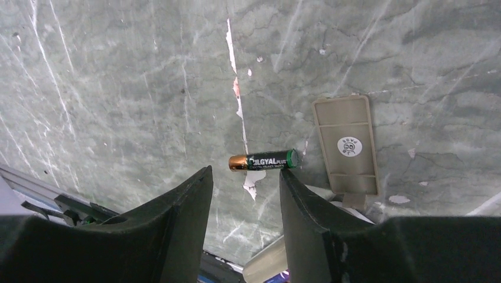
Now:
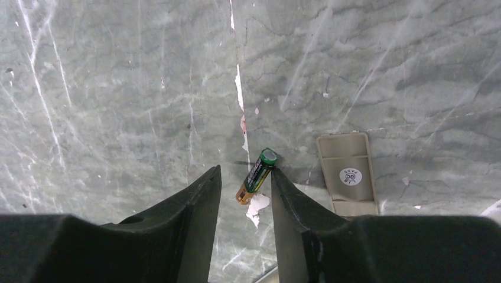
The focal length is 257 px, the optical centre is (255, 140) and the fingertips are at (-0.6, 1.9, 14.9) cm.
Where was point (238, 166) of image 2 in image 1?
[233, 134]
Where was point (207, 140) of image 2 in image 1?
[201, 106]
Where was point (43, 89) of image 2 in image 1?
[47, 53]
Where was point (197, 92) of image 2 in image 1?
[189, 52]
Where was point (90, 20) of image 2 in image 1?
out of view
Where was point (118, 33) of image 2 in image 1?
out of view
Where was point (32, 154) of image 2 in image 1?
[45, 121]
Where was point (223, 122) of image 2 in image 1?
[216, 85]
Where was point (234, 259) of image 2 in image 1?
[234, 231]
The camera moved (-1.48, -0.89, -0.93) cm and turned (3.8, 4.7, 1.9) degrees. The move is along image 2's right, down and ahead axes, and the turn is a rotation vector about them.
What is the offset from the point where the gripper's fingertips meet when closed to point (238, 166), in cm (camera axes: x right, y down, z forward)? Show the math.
In image 1: (233, 134)
Lens distortion: small
Corrected for the turn = (233, 134) rotated by (-3.8, -4.7, -1.9) degrees = (212, 152)
Parallax in x = 212 - 238 = -26 px
Pixels from centre = 212 - 255 = -43 px
Depth = (focal length * move right - pixels from centre * move ahead) / parallax = (257 * (-1.48) - (-43) * (-0.93)) / (-26) = (-380.36 - 39.99) / (-26) = -420.35 / (-26) = 16.2 cm
Right of the camera = (x - centre x) * depth / focal length = (238 - 255) * 16.2 / 257 = -1.1 cm
Down from the camera = (y - centre y) * depth / focal length = (166 - 140) * 16.2 / 257 = 1.6 cm
Offset = (right, down, depth) - fingertips = (-1.1, 1.6, 16.2) - (-0.6, 1.9, 14.9) = (-0.5, -0.3, 1.3) cm
Is that point where the fingertips would close? maybe
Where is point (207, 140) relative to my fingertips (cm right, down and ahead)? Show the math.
In image 1: (201, 106)
Lens distortion: small
Corrected for the turn = (201, 106) rotated by (-3.8, -4.7, -1.9) degrees = (178, 125)
Parallax in x = 178 - 207 = -29 px
Pixels from centre = 178 - 255 = -77 px
Depth = (focal length * move right - pixels from centre * move ahead) / parallax = (257 * (-1.48) - (-77) * (-0.93)) / (-29) = (-380.36 - 71.61) / (-29) = -451.97 / (-29) = 15.6 cm
Right of the camera = (x - centre x) * depth / focal length = (207 - 255) * 15.6 / 257 = -2.9 cm
Down from the camera = (y - centre y) * depth / focal length = (140 - 140) * 15.6 / 257 = 0.0 cm
Offset = (right, down, depth) - fingertips = (-2.9, 0.0, 15.6) - (-0.6, 1.9, 14.9) = (-2.3, -1.9, 0.7) cm
Is that point where the fingertips would close? no
